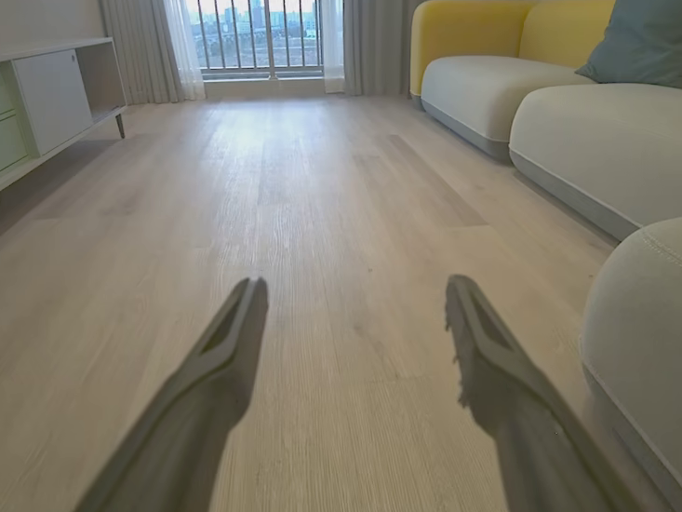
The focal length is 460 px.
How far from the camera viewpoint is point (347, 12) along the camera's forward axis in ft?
10.504

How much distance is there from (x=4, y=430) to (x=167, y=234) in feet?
2.358

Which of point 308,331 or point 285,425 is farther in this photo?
point 308,331

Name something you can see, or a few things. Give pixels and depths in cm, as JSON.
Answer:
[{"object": "balcony door", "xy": [252, 6], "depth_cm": 327.2}, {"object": "yellow-backed sofa", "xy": [562, 32], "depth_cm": 217.2}, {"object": "blue-grey cushion", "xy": [652, 24], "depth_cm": 150.3}]

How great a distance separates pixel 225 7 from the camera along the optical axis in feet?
10.654

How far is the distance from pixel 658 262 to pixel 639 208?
0.666m

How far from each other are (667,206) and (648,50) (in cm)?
88.3

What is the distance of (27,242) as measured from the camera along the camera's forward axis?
1.396 meters

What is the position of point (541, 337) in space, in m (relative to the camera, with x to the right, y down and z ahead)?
(0.406, 0.166, 0.913)

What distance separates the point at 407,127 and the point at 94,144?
1.638 m

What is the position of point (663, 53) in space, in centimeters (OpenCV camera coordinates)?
(112.7, -70.8, 147.3)

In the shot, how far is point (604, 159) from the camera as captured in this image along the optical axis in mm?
1204

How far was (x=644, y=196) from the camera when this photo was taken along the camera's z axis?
1.069m

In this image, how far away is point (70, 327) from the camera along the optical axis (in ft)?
3.360

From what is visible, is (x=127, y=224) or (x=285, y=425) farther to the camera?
(x=127, y=224)

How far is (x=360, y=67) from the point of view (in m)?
3.374

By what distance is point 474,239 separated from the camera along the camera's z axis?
1294 millimetres
